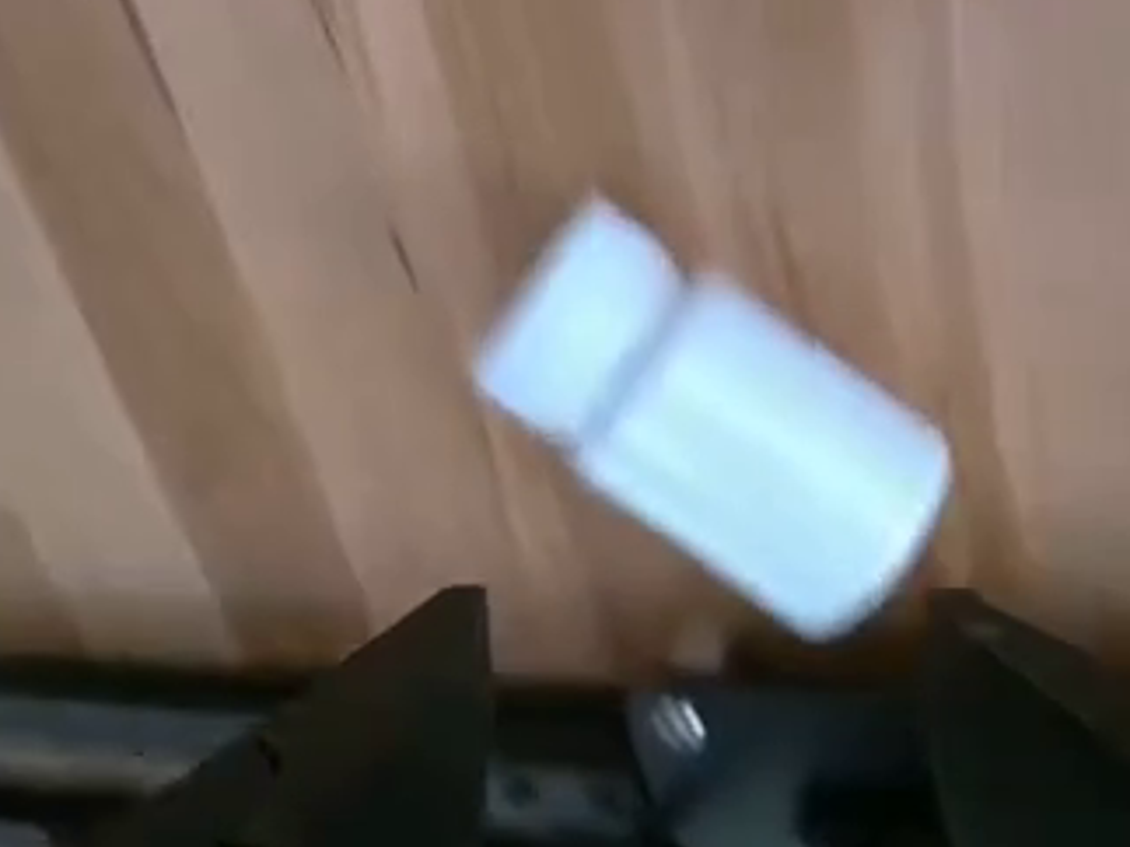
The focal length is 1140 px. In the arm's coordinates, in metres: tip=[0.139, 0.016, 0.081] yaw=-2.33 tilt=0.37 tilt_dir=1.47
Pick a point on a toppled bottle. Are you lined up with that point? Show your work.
Toppled bottle: at (718, 463)
Going straight down, the gripper lands at: (858, 229)
Offset right in the image ≈ -0.013 m
Offset up in the image ≈ -0.022 m
Image right, in the arm's axes = (cos(yaw), sin(yaw)) = (cos(-2.33), sin(-2.33)) = (-0.688, -0.725)
Image up, in the arm's axes = (-sin(yaw), cos(yaw)) = (0.725, -0.688)
Move = offset right · image right + offset up · image up = -0.013 · (-0.688, -0.725) + (-0.022) · (0.725, -0.688) = (-0.007, 0.025) m
Target = tip + move = (0.139, 0.016) + (-0.007, 0.025) = (0.132, 0.041) m
Distance to move = √((-0.007)² + 0.025²) = 0.026 m
Lined up (within 0.02 m)? 0.026 ≥ 0.02, so no
